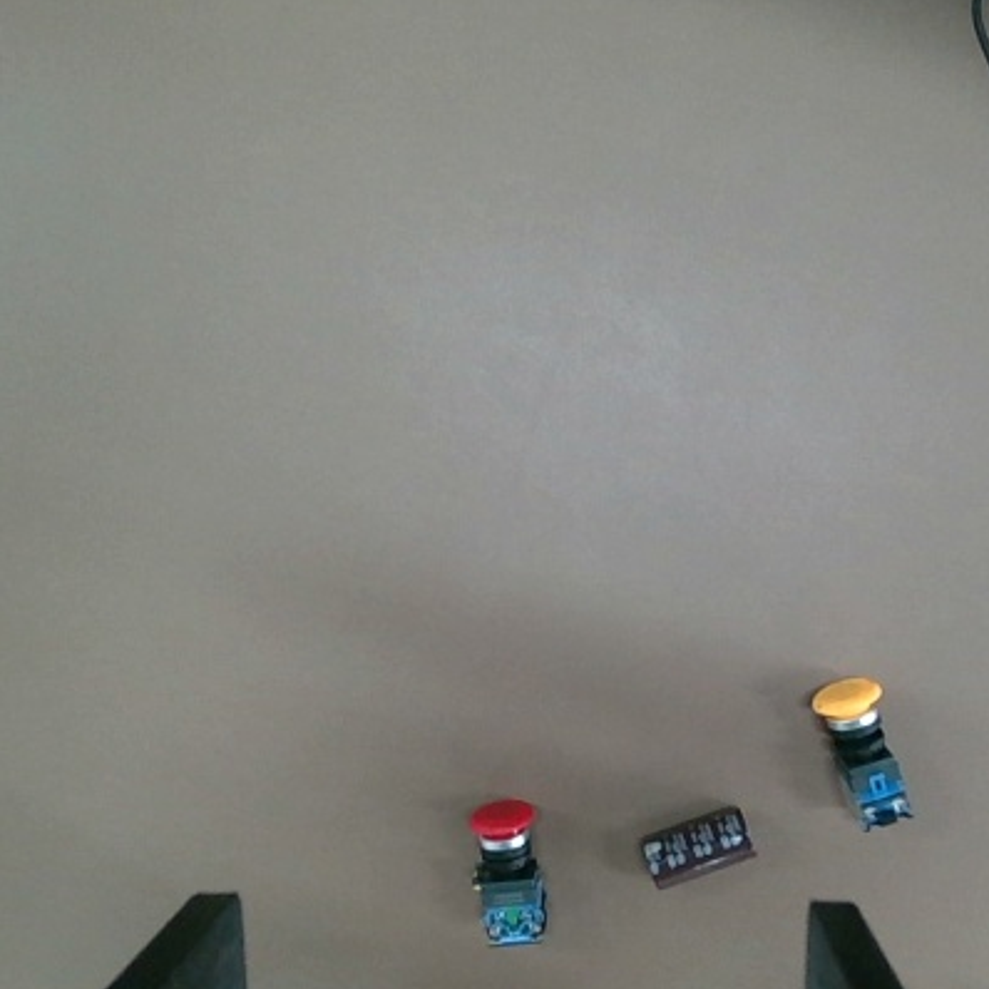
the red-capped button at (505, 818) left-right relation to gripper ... Left
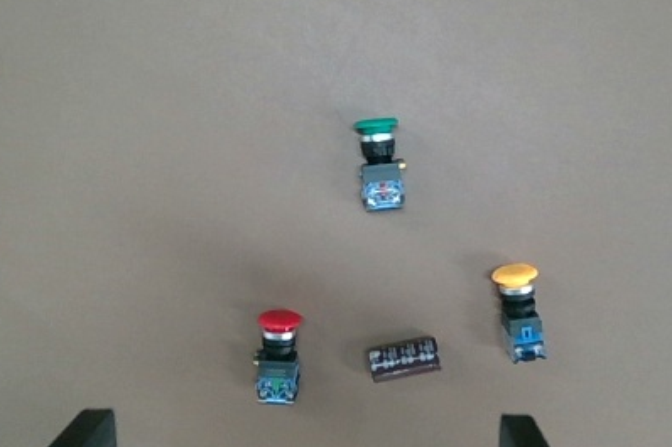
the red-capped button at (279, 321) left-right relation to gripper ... Left
